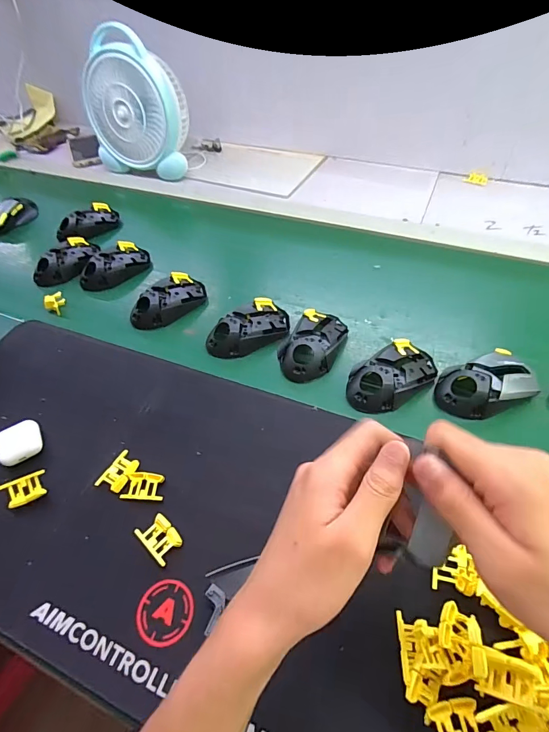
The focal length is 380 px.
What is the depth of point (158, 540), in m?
0.353
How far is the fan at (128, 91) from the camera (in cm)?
82.5
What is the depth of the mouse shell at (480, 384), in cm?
44.1
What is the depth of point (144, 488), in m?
0.386
